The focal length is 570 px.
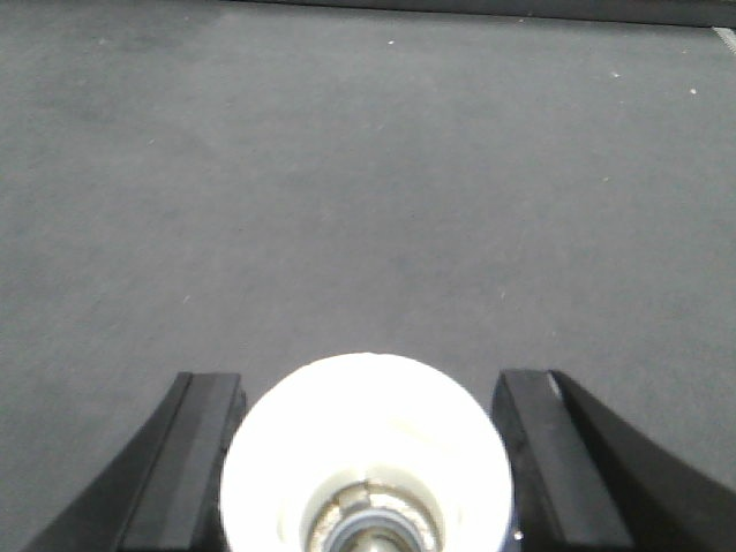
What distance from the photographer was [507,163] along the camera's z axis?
2.007 ft

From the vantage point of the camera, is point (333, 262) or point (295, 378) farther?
point (333, 262)

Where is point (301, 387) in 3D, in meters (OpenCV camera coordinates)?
(-0.013, 0.023, 0.116)

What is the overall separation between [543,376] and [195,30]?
34.28 inches

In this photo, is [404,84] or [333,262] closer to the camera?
[333,262]

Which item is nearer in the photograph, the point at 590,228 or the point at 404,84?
the point at 590,228

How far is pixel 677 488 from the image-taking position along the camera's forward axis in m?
0.07

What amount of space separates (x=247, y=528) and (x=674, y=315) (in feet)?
1.50

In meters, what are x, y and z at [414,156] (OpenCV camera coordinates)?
(0.051, -0.131, 0.617)

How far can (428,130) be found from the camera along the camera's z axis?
2.148ft

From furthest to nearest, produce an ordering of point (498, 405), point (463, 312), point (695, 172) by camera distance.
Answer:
1. point (695, 172)
2. point (463, 312)
3. point (498, 405)

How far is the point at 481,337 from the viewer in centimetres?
44.5

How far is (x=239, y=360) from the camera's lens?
422 mm

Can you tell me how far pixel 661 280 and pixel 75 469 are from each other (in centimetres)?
46.5

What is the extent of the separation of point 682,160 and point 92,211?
1.996 ft

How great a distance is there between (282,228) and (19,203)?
0.26 metres

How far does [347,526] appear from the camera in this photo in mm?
109

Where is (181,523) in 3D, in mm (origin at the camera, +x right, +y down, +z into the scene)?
(-25, 33, 77)

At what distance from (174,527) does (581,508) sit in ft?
0.18

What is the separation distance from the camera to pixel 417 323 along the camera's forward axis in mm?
451

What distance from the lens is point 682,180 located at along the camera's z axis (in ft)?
1.95

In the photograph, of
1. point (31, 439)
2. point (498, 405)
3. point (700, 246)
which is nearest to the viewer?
point (498, 405)

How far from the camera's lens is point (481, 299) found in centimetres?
47.2
